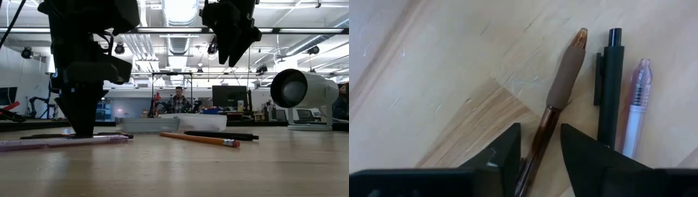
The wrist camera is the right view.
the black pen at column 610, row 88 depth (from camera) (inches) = 3
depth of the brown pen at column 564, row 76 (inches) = 3
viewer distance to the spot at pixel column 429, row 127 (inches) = 4
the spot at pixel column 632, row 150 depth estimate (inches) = 4
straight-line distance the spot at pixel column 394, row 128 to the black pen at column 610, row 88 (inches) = 5
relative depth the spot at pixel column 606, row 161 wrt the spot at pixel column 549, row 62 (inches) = -1
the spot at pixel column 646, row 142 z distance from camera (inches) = 4
